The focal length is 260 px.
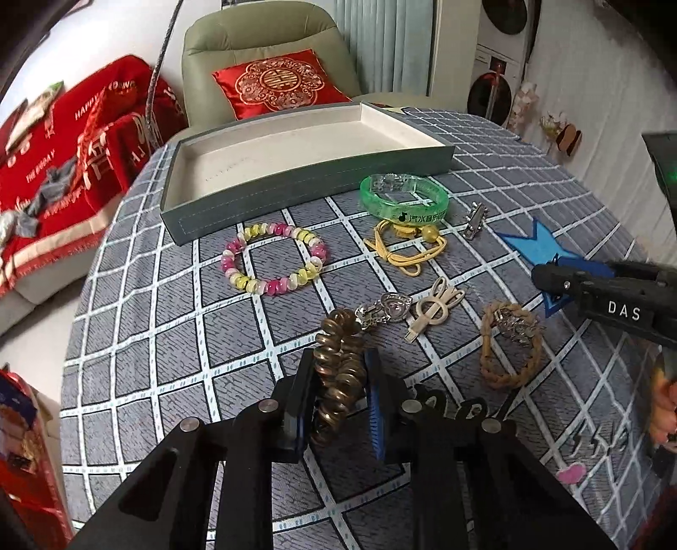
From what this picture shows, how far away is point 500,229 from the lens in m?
0.20

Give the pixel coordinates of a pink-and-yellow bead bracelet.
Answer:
[273, 262]

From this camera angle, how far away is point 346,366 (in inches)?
3.94

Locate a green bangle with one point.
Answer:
[403, 197]

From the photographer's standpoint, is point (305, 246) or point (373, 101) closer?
point (305, 246)

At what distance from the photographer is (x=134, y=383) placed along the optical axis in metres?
0.12

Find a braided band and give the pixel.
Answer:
(509, 345)

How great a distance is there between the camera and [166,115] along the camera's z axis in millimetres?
827

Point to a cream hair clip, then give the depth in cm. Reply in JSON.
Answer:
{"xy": [433, 311], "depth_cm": 14.6}

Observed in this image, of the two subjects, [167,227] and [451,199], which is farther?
[451,199]

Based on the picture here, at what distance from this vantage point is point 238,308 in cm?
15.0

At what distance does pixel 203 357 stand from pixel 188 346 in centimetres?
1.4

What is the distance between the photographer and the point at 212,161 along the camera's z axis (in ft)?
0.91

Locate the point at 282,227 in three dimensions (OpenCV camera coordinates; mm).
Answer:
(-43, -45, 184)

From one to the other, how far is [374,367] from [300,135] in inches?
13.33

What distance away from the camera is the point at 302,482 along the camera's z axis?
0.306ft

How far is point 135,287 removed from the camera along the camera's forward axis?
0.16 metres

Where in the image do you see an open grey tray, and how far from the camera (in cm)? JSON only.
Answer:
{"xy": [296, 178], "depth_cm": 19.2}

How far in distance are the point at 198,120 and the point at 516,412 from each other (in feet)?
3.91

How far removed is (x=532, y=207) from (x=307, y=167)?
0.25 meters

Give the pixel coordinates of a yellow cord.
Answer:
[405,250]

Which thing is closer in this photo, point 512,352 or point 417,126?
point 512,352

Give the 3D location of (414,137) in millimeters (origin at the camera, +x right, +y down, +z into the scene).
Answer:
(94, -195, 285)
